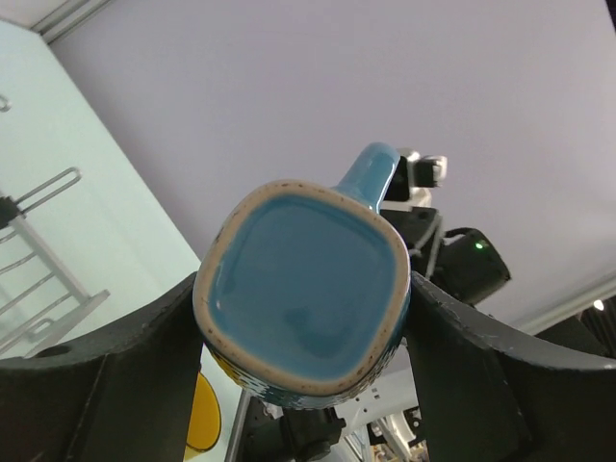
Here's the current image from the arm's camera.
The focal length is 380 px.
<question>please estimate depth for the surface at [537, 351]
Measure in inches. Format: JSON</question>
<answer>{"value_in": 2.6}</answer>
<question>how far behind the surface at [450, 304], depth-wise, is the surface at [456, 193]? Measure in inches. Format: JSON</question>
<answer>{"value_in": 27.3}</answer>
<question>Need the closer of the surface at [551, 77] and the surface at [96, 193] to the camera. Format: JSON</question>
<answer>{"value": "surface at [96, 193]"}</answer>
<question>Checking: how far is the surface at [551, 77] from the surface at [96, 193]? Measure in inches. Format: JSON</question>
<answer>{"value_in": 33.7}</answer>
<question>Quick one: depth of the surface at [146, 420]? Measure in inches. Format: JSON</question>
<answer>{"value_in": 3.5}</answer>
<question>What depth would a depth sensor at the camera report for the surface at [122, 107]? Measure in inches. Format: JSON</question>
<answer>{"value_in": 29.1}</answer>
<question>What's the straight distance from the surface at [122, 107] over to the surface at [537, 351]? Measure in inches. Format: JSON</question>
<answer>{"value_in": 32.9}</answer>
